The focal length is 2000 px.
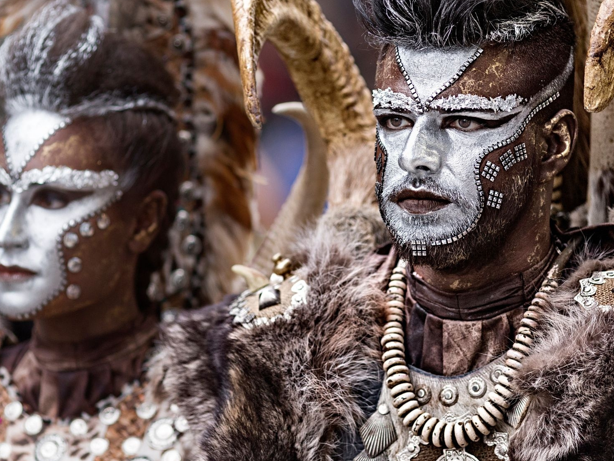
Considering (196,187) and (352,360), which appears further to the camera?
(196,187)

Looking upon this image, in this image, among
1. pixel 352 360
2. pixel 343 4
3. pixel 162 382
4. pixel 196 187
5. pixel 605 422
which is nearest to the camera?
pixel 605 422

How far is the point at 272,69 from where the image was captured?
12039 mm

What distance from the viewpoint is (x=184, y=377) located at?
485 cm

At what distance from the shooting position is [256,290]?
16.2 feet

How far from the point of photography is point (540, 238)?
14.5 ft

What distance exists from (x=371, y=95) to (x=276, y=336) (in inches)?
47.2

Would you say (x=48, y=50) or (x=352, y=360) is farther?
(x=48, y=50)

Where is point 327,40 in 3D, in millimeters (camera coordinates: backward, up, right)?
(-5498, 521, 55)

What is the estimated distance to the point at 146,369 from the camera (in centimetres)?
590

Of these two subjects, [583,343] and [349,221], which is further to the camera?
[349,221]

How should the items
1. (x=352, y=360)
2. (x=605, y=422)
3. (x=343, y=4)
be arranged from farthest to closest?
1. (x=343, y=4)
2. (x=352, y=360)
3. (x=605, y=422)

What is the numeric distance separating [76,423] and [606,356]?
221 cm

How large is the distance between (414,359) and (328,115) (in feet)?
4.28

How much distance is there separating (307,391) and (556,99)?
844mm

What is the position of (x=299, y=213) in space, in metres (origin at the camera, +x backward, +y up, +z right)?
(-5.99, 0.05, -0.02)

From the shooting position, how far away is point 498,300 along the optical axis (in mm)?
4370

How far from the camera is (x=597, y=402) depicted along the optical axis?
3863 mm

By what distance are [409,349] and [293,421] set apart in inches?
12.9

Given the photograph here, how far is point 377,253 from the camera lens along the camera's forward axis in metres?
5.01

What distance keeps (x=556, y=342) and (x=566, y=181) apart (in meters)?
1.45

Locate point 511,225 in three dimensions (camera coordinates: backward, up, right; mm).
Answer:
(-4276, 11, 437)

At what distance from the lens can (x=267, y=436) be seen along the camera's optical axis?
4.38 m
